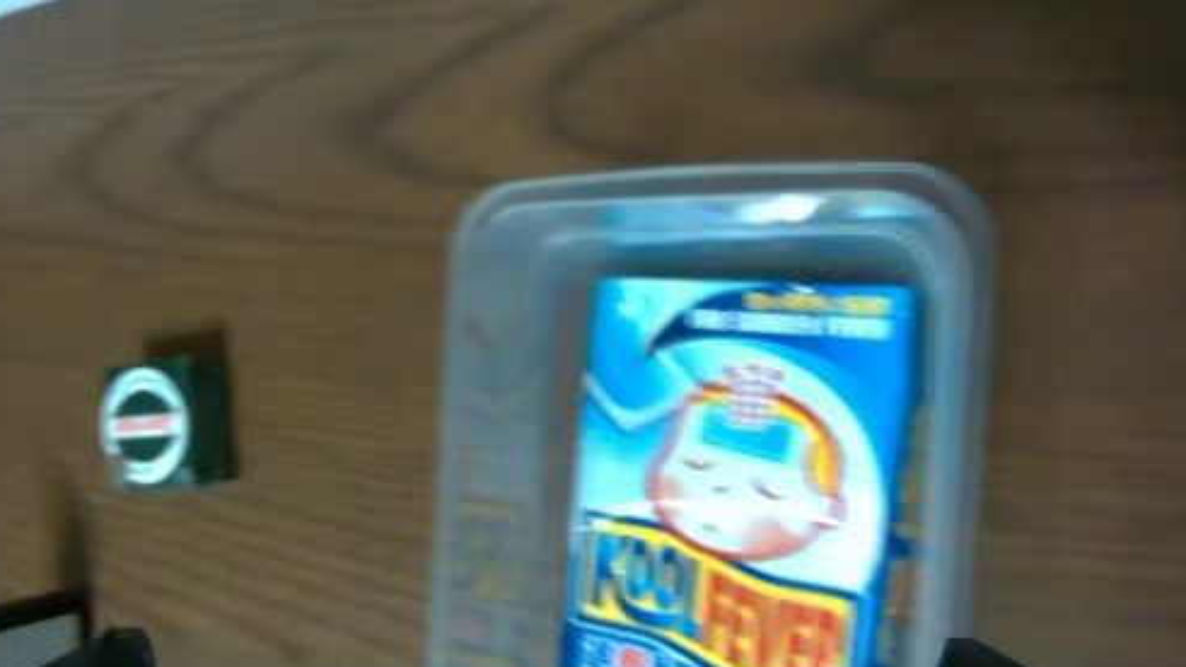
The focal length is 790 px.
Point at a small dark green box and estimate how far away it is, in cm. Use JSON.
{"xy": [165, 416], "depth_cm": 36.4}
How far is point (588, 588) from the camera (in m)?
0.272
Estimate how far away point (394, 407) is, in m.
0.346
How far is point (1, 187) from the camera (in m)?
0.458
